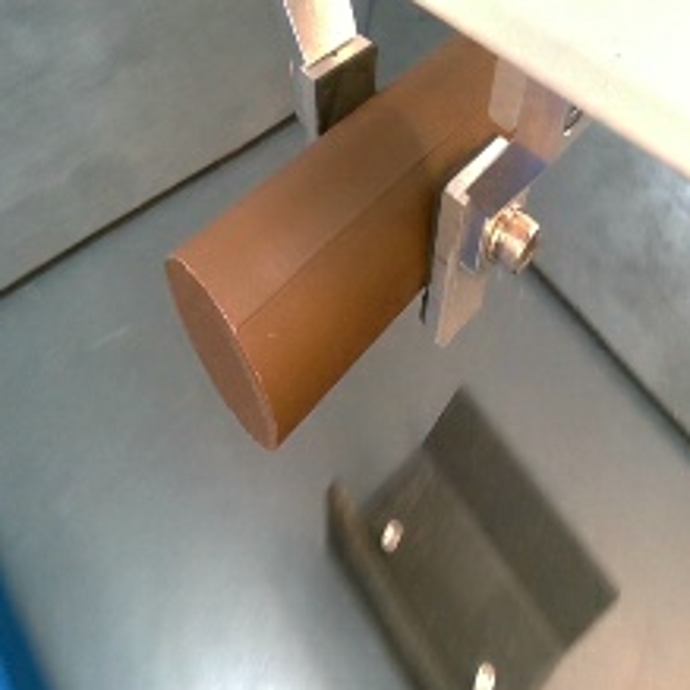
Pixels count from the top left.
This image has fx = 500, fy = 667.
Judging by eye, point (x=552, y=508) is 26.9 cm from the camera.
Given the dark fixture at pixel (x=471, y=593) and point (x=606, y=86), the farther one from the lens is the dark fixture at pixel (x=471, y=593).
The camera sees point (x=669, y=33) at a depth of 6.0 cm.
